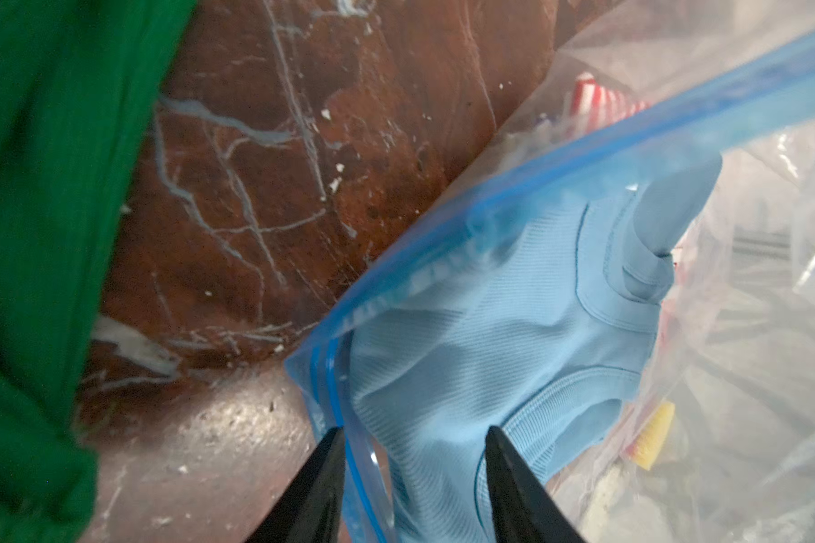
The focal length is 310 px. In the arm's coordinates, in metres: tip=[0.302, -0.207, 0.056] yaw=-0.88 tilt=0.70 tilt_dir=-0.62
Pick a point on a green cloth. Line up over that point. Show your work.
Green cloth: at (75, 61)
Spot straight below the gripper: (349, 375)
Error right in the picture ≈ -0.056 m
Error up in the picture ≈ 0.096 m
Picture right, in the arm's axes = (cos(yaw), sin(yaw)) = (cos(-0.88), sin(-0.88)) = (0.637, -0.771)
Picture up, in the arm's axes = (-sin(yaw), cos(yaw)) = (0.771, 0.637)
Move = error right × picture right + error up × picture up = -0.056 × (0.637, -0.771) + 0.096 × (0.771, 0.637) = (0.038, 0.104) m
Goal = tip + move = (0.302, -0.207) + (0.038, 0.104) = (0.340, -0.103) m
Length of the move = √(0.038² + 0.104²) = 0.111 m
Lined up before the move (within 0.02 m)? 0.111 ≥ 0.02, so no
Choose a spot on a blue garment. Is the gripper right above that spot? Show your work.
Blue garment: at (519, 347)
Spot straight below the gripper: (349, 375)
Error right in the picture ≈ 0.070 m
Error up in the picture ≈ 0.000 m
Picture right, in the arm's axes = (cos(yaw), sin(yaw)) = (cos(-0.88), sin(-0.88)) = (0.637, -0.771)
Picture up, in the arm's axes = (-sin(yaw), cos(yaw)) = (0.771, 0.637)
Move = error right × picture right + error up × picture up = 0.070 × (0.637, -0.771) + 0.000 × (0.771, 0.637) = (0.045, -0.054) m
Goal = tip + move = (0.302, -0.207) + (0.045, -0.054) = (0.347, -0.261) m
Length of the move = √(0.045² + (-0.054)²) = 0.070 m
Lined up (within 0.02 m)? 0.070 ≥ 0.02, so no
